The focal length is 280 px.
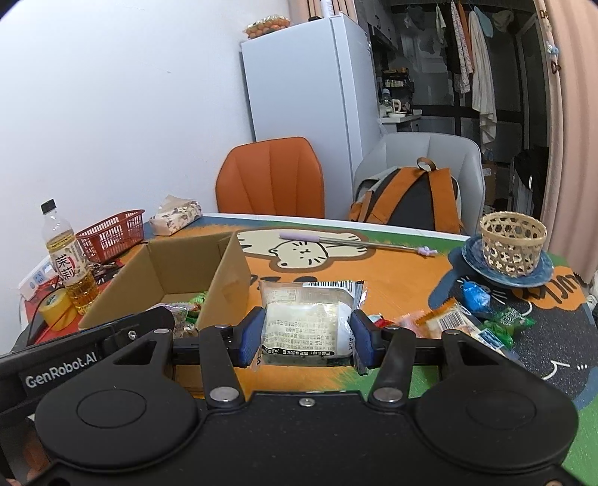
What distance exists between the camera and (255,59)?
1084 mm

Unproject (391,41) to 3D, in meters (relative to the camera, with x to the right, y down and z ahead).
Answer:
(0.816, -1.985, 2.071)

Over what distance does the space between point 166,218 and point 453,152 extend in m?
0.875

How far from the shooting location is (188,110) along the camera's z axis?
968 millimetres

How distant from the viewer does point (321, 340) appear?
126 millimetres

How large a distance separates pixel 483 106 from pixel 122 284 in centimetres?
259.8

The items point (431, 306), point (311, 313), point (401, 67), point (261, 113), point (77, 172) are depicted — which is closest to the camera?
point (311, 313)

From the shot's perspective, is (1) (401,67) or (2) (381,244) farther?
(1) (401,67)

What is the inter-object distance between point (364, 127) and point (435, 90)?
2.231 meters

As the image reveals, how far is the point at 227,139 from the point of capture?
117.9 cm

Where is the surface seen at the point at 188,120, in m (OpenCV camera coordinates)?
(-0.479, -0.513, 0.977)

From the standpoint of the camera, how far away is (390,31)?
203.1 cm

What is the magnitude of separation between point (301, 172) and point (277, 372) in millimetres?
968

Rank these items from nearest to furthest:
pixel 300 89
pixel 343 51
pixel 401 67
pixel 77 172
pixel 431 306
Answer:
pixel 431 306, pixel 77 172, pixel 343 51, pixel 300 89, pixel 401 67

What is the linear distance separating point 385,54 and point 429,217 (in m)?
2.855

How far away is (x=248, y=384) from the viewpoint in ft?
0.869

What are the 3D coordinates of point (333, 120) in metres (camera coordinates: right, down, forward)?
(0.111, -0.534, 1.095)

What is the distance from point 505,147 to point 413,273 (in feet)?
9.961

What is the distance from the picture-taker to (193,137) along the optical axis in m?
1.018

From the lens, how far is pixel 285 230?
59.6cm

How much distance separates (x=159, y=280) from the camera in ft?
1.339

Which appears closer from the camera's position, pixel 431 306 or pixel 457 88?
pixel 431 306

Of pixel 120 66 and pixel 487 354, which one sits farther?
pixel 120 66
